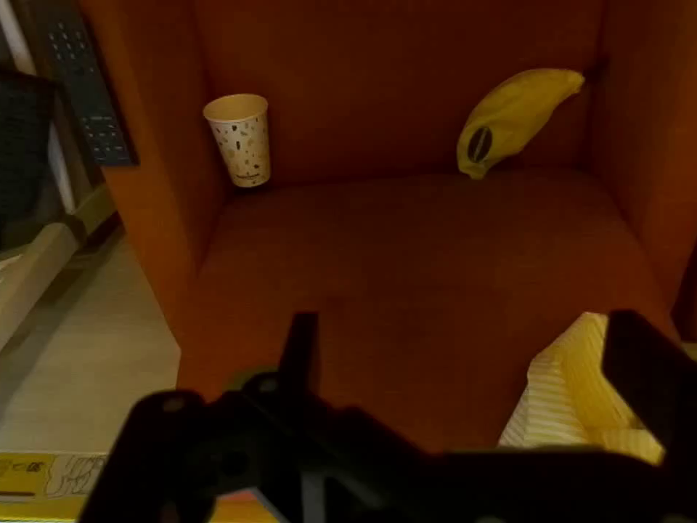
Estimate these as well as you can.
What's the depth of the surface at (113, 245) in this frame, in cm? 104.8 cm
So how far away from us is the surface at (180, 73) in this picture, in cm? 68.1 cm
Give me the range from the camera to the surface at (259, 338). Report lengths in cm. 63.0 cm
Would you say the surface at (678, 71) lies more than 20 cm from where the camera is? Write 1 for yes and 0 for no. 1
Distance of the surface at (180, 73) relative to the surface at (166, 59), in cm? 3.8 cm
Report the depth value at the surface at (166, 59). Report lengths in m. 0.643 m
